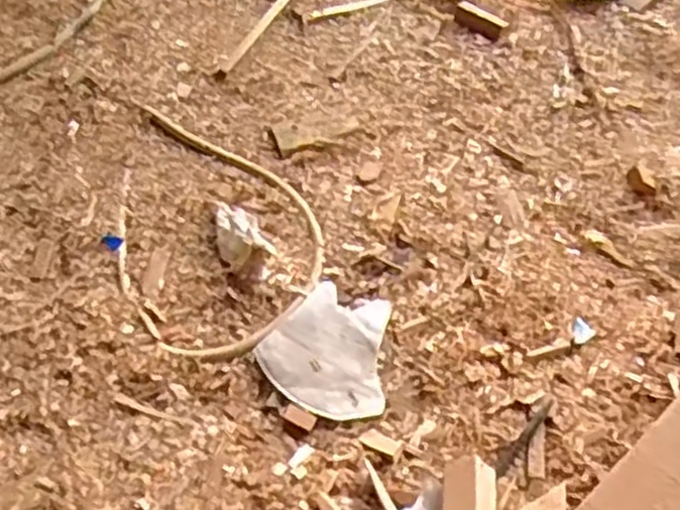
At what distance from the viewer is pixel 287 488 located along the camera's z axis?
2.108 feet

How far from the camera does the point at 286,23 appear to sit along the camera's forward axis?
93.8 cm

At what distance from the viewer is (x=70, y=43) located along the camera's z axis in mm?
932

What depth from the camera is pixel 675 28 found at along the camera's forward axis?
892mm

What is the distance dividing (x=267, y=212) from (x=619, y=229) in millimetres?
349

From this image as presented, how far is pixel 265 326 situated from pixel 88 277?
7.49 inches

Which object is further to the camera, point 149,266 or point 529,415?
point 149,266

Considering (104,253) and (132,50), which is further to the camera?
(132,50)

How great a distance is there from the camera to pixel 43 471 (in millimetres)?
665

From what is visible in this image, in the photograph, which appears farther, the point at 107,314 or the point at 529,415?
the point at 107,314

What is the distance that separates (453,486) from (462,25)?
0.553 m

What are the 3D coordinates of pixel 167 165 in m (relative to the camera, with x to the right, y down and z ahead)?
(-0.183, -0.096, 0.838)

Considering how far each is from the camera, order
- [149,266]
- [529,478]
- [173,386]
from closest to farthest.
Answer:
[529,478] → [173,386] → [149,266]

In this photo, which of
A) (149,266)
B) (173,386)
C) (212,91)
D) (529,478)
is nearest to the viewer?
(529,478)

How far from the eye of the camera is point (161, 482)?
0.653 meters

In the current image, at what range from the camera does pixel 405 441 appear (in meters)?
0.660

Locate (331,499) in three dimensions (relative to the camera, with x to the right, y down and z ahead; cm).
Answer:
(-0.7, 19.6, 63.7)

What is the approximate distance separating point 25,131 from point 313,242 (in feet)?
1.152

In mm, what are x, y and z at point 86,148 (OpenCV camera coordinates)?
(-271, -114, 843)

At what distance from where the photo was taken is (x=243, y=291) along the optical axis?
0.739m

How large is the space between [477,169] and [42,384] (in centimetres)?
46.2

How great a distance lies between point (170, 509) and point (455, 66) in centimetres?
55.5

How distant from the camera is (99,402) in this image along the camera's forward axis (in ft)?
2.281
